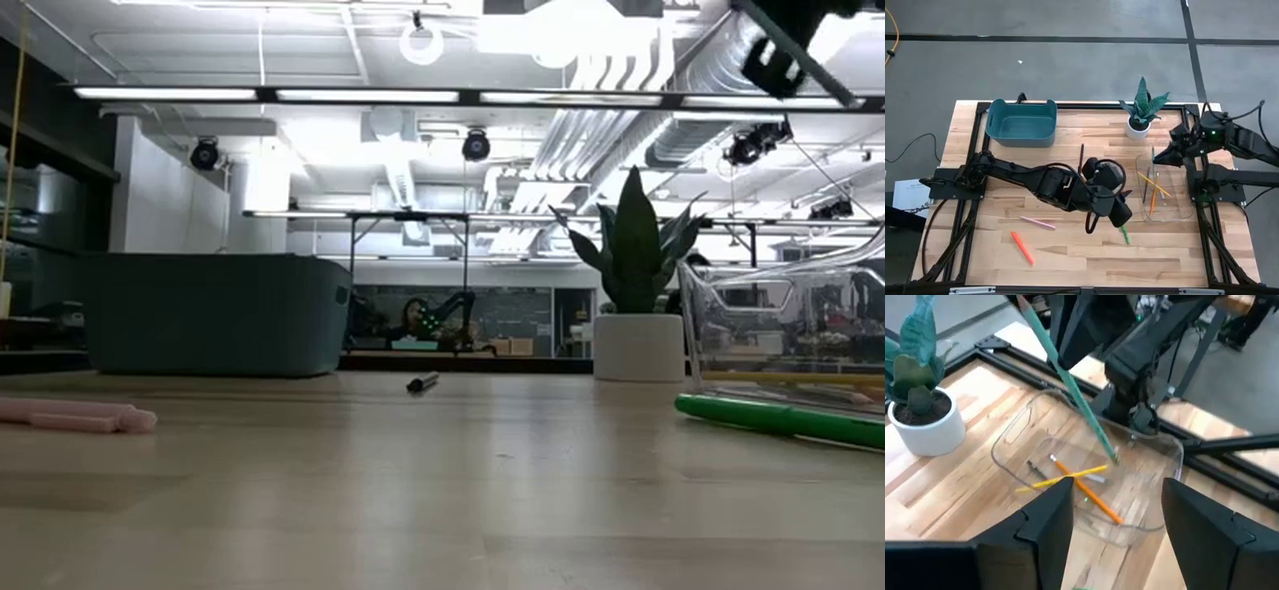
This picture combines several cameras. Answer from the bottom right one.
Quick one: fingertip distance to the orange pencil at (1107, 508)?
13.6 in

